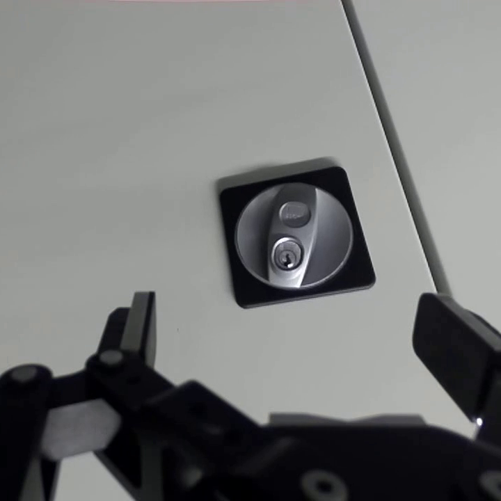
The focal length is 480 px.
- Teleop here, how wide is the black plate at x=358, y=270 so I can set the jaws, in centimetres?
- Close to 8.8 centimetres.
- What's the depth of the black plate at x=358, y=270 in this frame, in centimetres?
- 29.6 centimetres from the camera.
